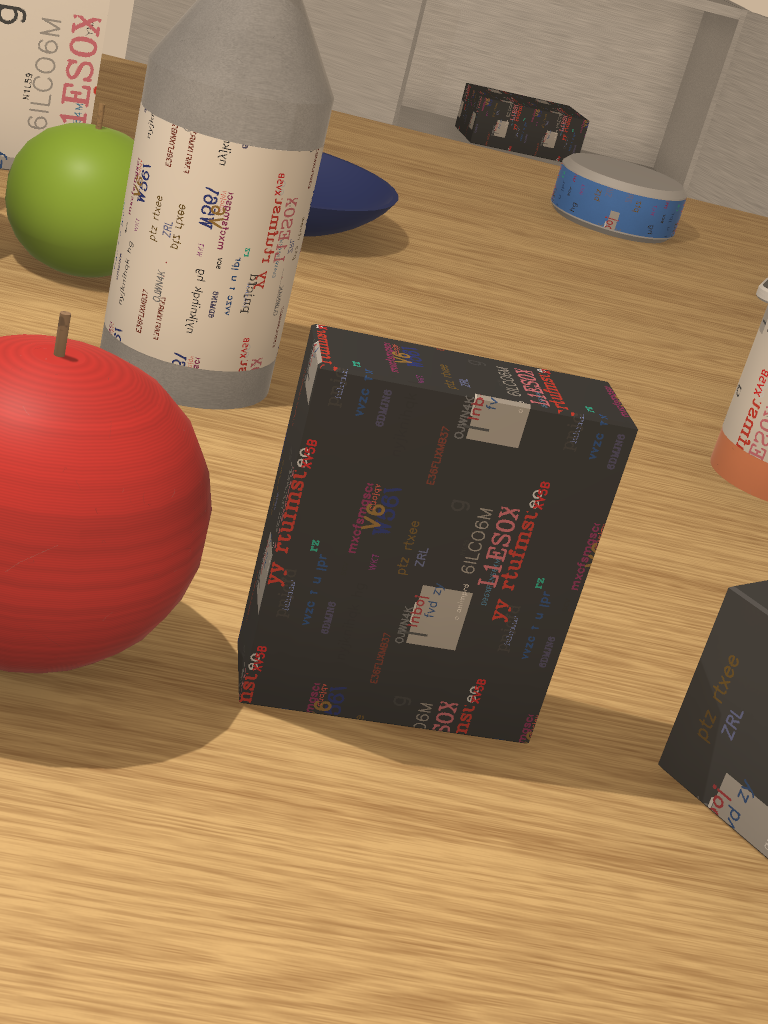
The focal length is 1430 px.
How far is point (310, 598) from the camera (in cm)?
34.3
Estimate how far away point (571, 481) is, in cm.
33.6
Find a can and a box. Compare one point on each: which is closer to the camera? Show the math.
Can: pixel (618, 198), depth: about 90.8 cm
Box: pixel (428, 535), depth: about 33.8 cm
Depths: 33.8 < 90.8
Closer to the camera: box
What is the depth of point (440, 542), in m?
0.340
